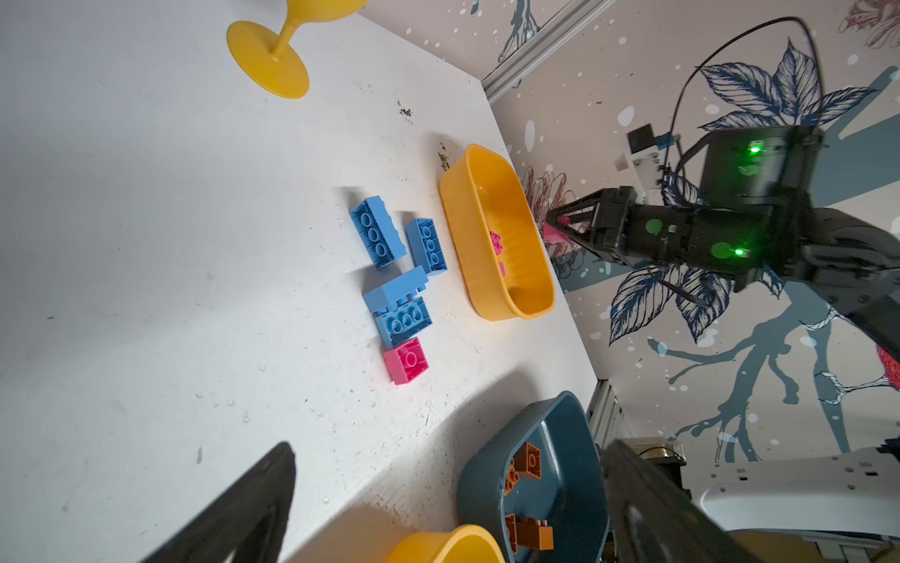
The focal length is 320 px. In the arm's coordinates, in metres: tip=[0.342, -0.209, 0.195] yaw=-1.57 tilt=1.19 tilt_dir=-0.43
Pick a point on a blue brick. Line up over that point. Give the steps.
Blue brick: pixel (379, 235)
Spot straight below the gripper: (238, 471)
Gap right in the image ≈ 0.062 m
Gap up in the image ≈ 0.193 m
Image right, in the arm's axes = (cos(yaw), sin(yaw)) = (cos(-1.57), sin(-1.57)) = (0.001, -1.000)
Image up, in the arm's axes = (-sin(yaw), cos(yaw)) = (1.000, 0.001)
Move = gap right · image right + gap up · image up = 0.062 · (0.001, -1.000) + 0.193 · (1.000, 0.001) = (0.193, -0.062) m
Target = tip + move = (0.342, -0.209) + (0.193, -0.062) = (0.535, -0.271) m
Length of the move = √(0.193² + (-0.062)²) = 0.203 m
Lined up to begin with (within 0.02 m)? 0.203 ≥ 0.02, so no
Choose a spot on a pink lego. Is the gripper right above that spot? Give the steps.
Pink lego: pixel (404, 360)
Spot straight below the gripper: (238, 471)
Gap right in the image ≈ 0.103 m
Gap up in the image ≈ 0.082 m
Image right, in the arm's axes = (cos(yaw), sin(yaw)) = (cos(-1.57), sin(-1.57)) = (0.001, -1.000)
Image up, in the arm's axes = (-sin(yaw), cos(yaw)) = (1.000, 0.001)
Move = gap right · image right + gap up · image up = 0.103 · (0.001, -1.000) + 0.082 · (1.000, 0.001) = (0.082, -0.103) m
Target = tip + move = (0.342, -0.209) + (0.082, -0.103) = (0.424, -0.312) m
Length of the move = √(0.082² + (-0.103)²) = 0.132 m
Lined up (within 0.02 m)? 0.132 ≥ 0.02, so no
